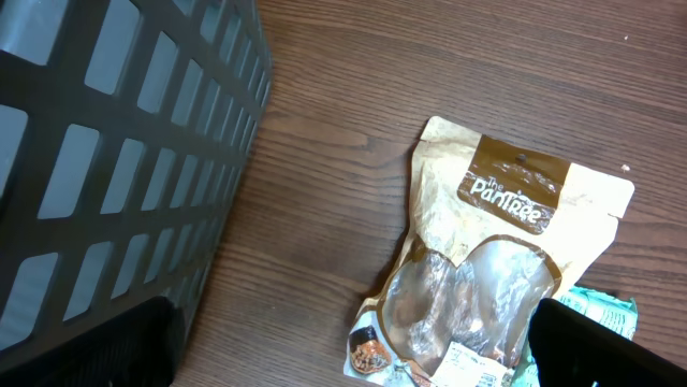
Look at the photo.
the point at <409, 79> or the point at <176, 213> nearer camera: The point at <176, 213>.
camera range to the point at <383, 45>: 0.30 m.
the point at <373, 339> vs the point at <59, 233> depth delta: 0.16 m.
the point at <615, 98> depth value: 0.30 m.
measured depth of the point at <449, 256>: 0.26 m.
